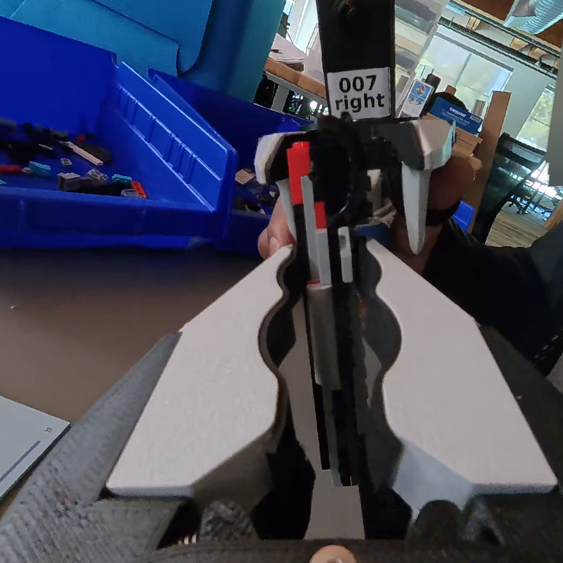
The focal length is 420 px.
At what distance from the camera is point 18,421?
8.45 inches

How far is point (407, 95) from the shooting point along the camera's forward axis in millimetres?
1523

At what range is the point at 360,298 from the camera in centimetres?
13.7

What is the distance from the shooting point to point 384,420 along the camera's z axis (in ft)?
0.233

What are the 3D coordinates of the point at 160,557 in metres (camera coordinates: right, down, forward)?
(-0.014, 0.034, 0.054)

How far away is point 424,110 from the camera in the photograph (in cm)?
152.9

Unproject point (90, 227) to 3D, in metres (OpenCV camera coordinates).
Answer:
(-0.132, -0.038, 0.324)

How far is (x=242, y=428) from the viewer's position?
0.073m

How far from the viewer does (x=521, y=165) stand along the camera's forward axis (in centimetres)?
205.1

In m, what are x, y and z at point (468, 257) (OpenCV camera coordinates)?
(0.159, -0.020, 0.329)

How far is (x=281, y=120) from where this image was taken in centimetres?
66.9

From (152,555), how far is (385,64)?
271 mm

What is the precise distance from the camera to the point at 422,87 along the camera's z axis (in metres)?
1.502
